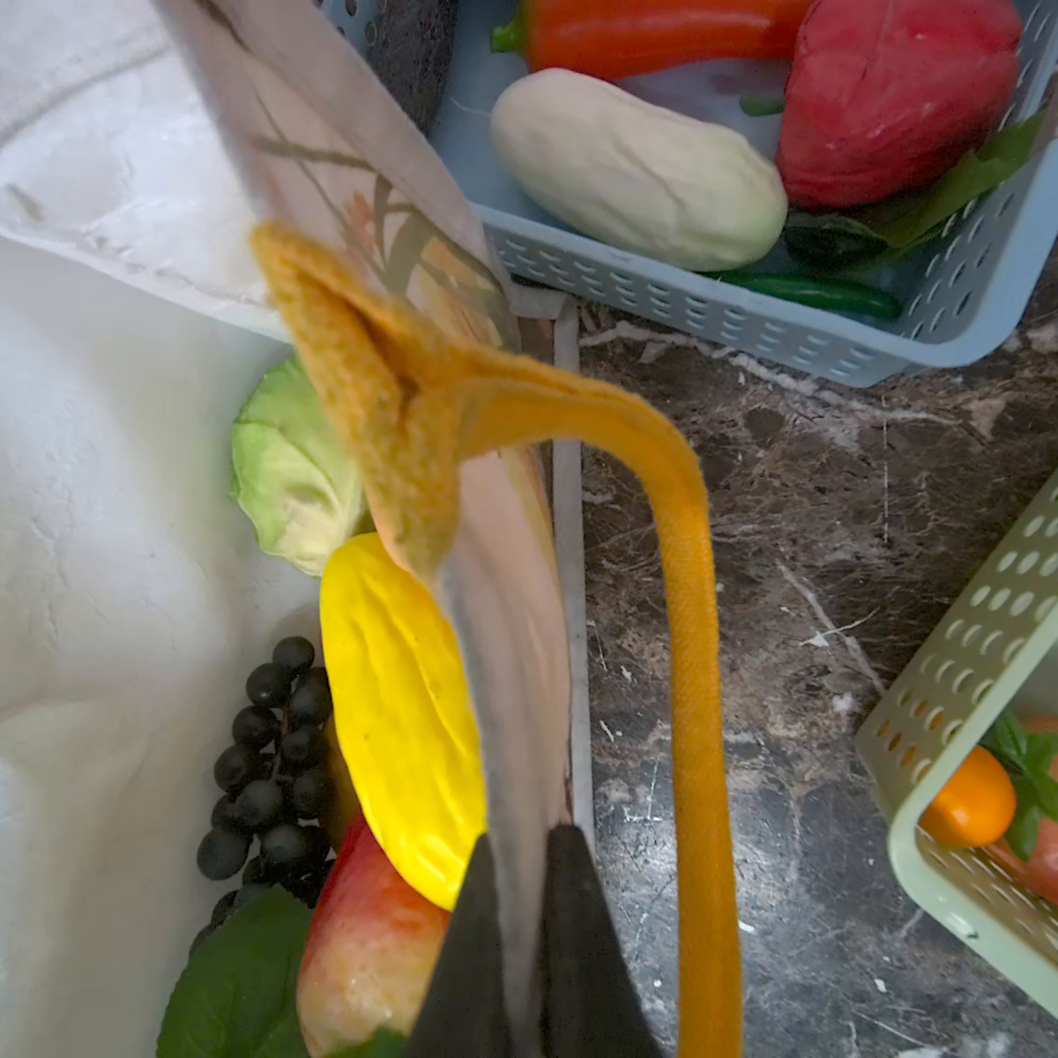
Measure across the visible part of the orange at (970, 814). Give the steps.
True size ≈ 2.9 cm
Opposite edges: (946, 846), (1004, 771)
Size in pixels = √((1004 - 946)² + (846 - 771)²) = 95 px
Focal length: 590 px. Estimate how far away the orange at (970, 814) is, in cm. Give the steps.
Depth = focal length · true size / size in pixels = 590 · 2.9 / 95 = 18.0 cm
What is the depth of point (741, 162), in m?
0.224
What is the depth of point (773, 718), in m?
0.265
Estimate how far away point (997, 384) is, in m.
0.244
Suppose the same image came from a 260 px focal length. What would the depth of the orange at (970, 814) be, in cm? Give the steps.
Depth = focal length · true size / size in pixels = 260 · 2.9 / 95 = 7.9 cm
